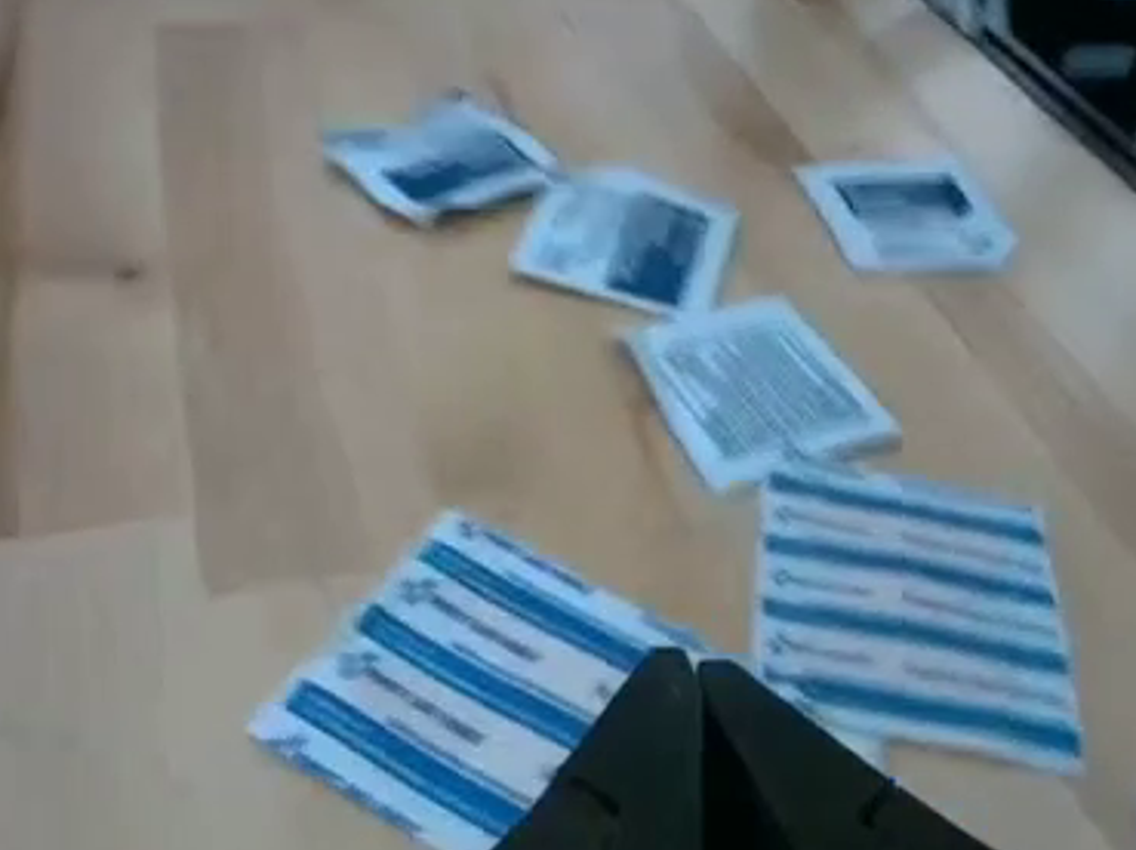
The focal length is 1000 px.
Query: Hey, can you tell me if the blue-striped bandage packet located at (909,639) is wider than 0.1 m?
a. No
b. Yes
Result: a.
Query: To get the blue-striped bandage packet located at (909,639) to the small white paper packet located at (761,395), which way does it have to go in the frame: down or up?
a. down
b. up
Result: b.
